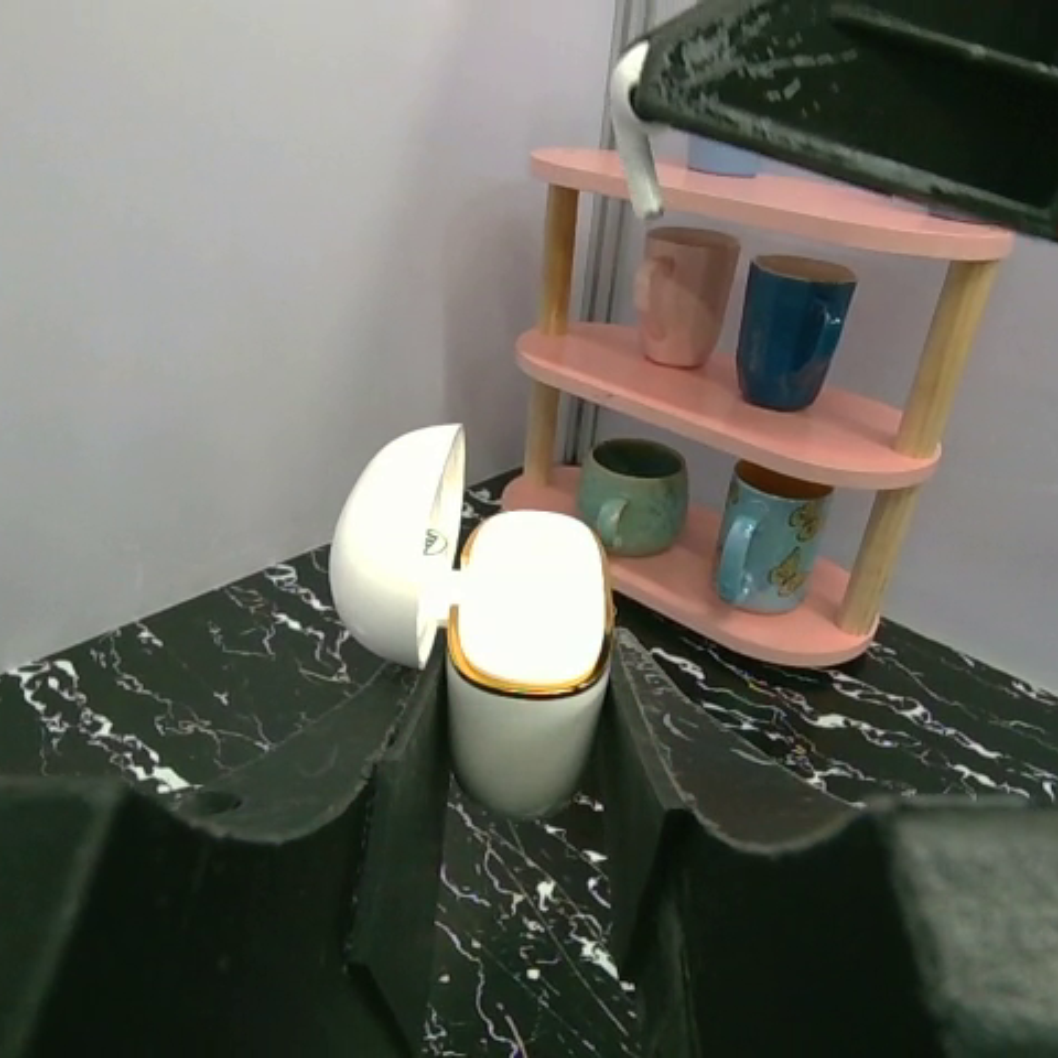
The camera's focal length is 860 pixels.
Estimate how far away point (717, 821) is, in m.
0.068
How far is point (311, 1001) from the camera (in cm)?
6.0
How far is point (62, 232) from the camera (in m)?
0.555
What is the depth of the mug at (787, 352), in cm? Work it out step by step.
Physical size ≈ 11.9 cm
Endpoints: (777, 407), (806, 258)
Size in the image = √((806 − 777)² + (407 − 258)²) = 152 px
Depth = focal length × physical size / size in the image = 860 × 11.9 / 152 = 67.3 cm
